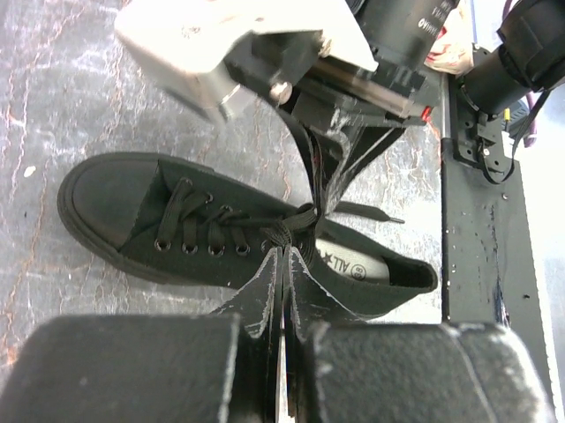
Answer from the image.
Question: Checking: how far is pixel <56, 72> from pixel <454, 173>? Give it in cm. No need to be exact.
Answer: about 39 cm

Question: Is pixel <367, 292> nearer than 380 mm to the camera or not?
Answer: yes

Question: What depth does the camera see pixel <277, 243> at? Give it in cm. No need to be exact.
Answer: about 22 cm

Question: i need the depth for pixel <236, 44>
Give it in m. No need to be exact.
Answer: about 0.08 m

